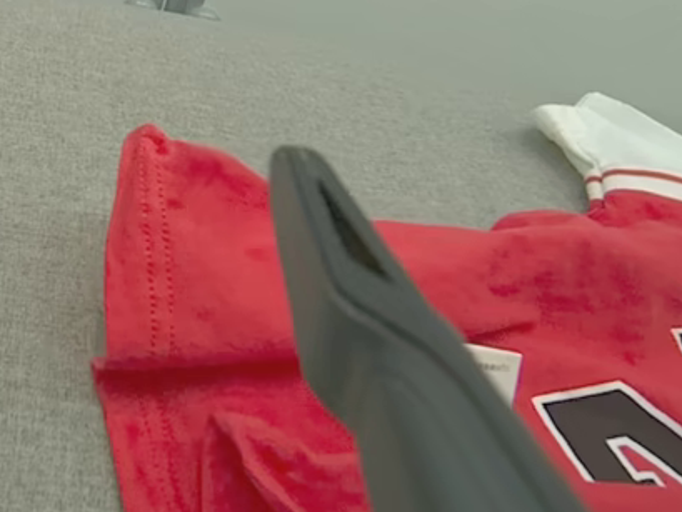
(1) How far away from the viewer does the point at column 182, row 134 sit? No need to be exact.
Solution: 0.34 meters
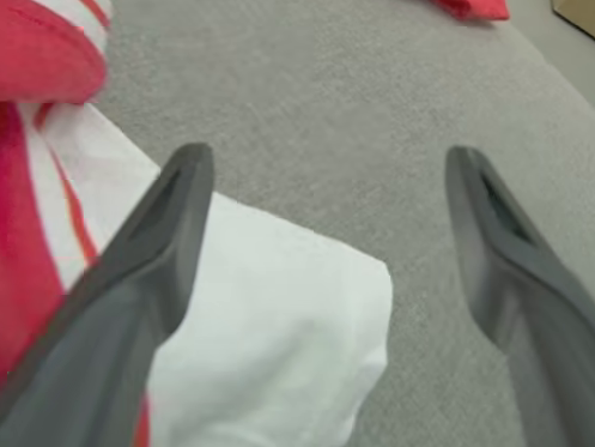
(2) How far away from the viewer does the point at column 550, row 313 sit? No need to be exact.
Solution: 0.07 meters
